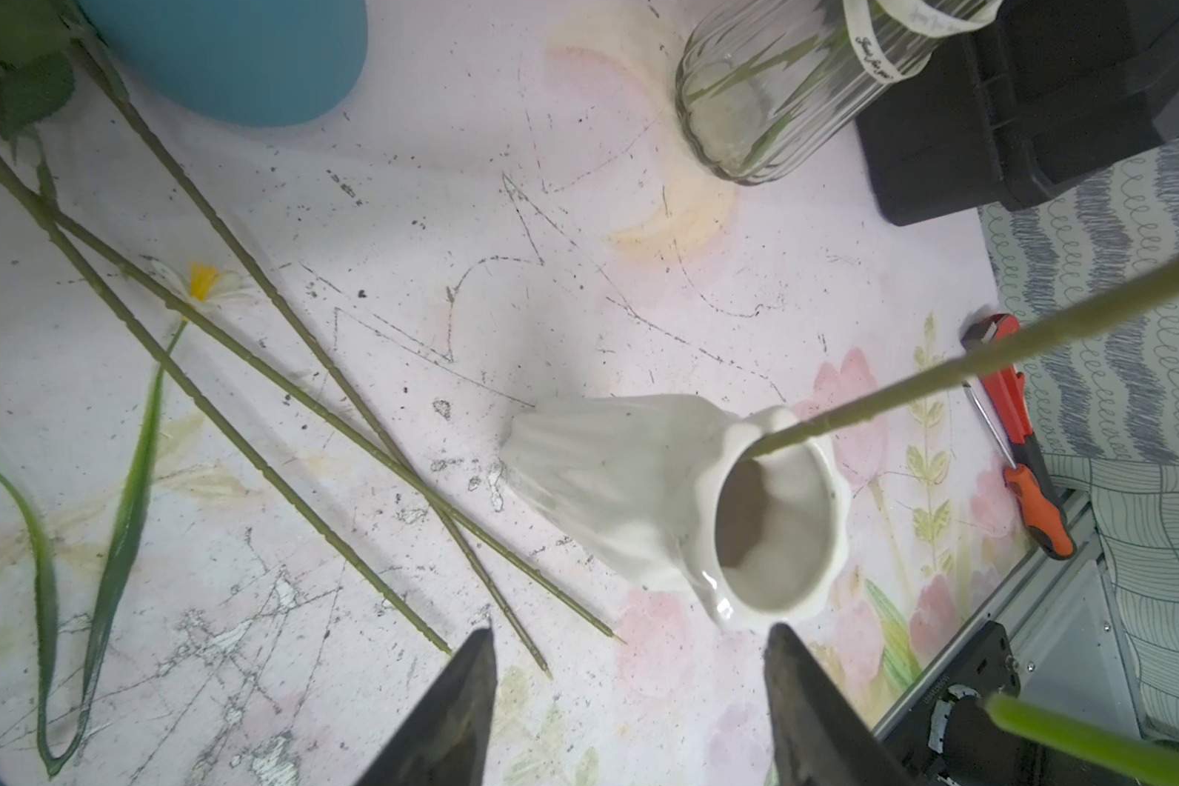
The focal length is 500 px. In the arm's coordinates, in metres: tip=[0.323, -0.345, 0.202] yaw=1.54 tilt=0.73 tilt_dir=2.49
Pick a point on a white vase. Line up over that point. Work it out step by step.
White vase: pixel (623, 481)
Where the gripper would land: (470, 516)
Error right in the picture ≈ 0.016 m
Error up in the picture ≈ 0.028 m
Picture right, in the arm's axes = (cos(yaw), sin(yaw)) = (cos(1.54), sin(1.54)) = (0.031, 1.000)
Picture up, in the arm's axes = (-sin(yaw), cos(yaw)) = (-1.000, 0.031)
Move = error right × picture right + error up × picture up = 0.016 × (0.031, 1.000) + 0.028 × (-1.000, 0.031) = (-0.028, 0.017) m
Goal = tip + move = (0.323, -0.345) + (-0.028, 0.017) = (0.295, -0.328) m
Length of the move = √((-0.028)² + 0.017²) = 0.033 m
Lined up already (within 0.02 m)? 0.033 ≥ 0.02, so no
